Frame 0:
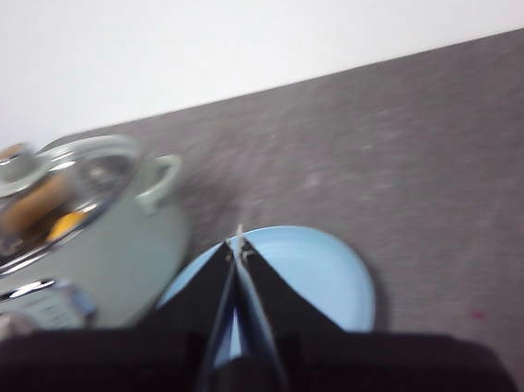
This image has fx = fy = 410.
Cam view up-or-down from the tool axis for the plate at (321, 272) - down
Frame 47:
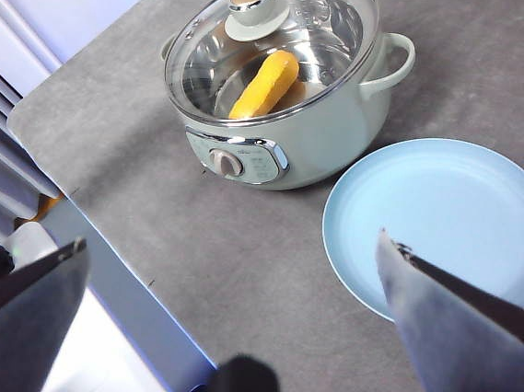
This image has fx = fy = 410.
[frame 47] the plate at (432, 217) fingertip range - 33.5 cm
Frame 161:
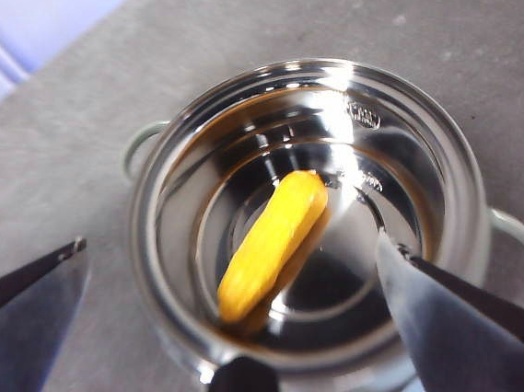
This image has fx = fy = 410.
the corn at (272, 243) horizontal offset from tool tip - right by 2.7 cm
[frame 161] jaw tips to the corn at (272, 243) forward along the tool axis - 15.7 cm
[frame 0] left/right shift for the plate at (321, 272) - right by 7.9 cm
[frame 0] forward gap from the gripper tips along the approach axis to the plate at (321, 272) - 20.8 cm
